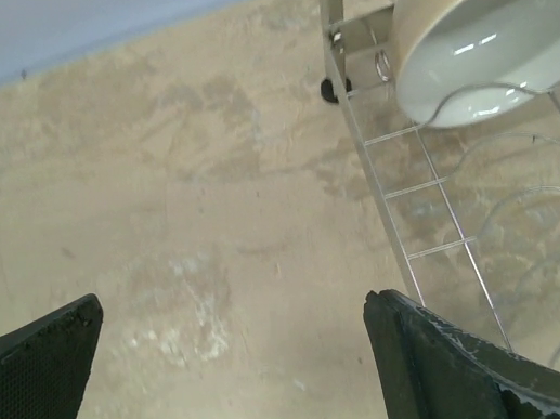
I need to know whether the white bowl at (504,20) is less than 5 inches from the hand's fingertips.
=> No.
